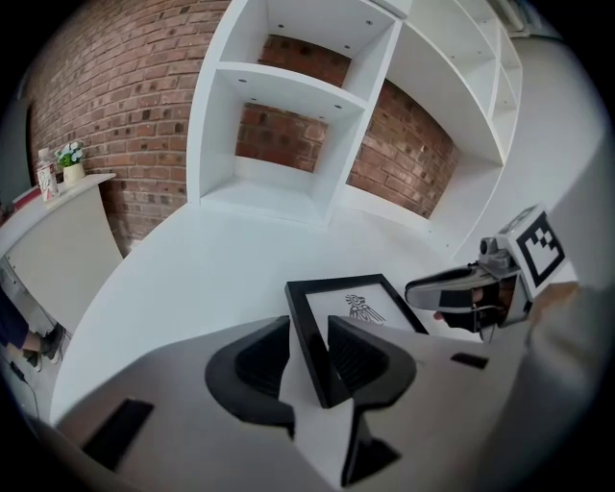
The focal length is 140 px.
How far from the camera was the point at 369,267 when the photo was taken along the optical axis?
24.2cm

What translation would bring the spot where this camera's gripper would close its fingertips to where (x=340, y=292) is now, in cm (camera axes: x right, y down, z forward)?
(3.0, 0.1, 4.9)

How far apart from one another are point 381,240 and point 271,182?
0.39m

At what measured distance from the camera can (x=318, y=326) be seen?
12.2 centimetres

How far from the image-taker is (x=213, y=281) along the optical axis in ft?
0.44

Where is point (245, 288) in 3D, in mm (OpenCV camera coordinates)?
(-64, 46, 142)

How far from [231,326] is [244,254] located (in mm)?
95

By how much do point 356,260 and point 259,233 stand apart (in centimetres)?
17.0

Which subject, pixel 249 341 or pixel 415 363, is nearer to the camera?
pixel 415 363

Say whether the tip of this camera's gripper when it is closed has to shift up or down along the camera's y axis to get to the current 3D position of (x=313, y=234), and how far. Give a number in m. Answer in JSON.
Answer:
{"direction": "up", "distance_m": 0.073}

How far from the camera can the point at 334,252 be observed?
0.817ft

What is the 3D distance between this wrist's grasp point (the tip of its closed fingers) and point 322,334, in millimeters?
28

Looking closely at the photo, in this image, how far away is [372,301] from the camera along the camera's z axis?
0.519ft

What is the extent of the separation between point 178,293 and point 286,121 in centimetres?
56.4

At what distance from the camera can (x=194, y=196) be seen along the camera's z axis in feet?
0.76

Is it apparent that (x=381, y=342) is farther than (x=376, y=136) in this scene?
No

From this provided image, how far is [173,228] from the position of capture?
0.17 metres

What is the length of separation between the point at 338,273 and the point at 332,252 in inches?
1.95

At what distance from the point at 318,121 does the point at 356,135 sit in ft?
1.08

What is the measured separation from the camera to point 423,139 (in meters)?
0.49

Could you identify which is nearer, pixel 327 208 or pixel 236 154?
pixel 327 208

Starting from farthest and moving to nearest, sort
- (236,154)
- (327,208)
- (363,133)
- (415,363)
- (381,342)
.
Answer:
(236,154) > (327,208) > (363,133) > (381,342) > (415,363)

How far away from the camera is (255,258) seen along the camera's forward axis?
18.1cm

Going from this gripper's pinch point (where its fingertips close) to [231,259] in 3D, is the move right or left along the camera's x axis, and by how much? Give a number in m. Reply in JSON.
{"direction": "left", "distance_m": 0.101}

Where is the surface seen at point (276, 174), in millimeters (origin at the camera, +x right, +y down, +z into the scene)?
(-101, -233, 445)

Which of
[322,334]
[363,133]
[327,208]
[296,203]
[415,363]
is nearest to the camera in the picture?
[415,363]

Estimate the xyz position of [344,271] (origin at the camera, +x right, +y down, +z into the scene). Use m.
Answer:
(0.056, 0.040, 0.214)
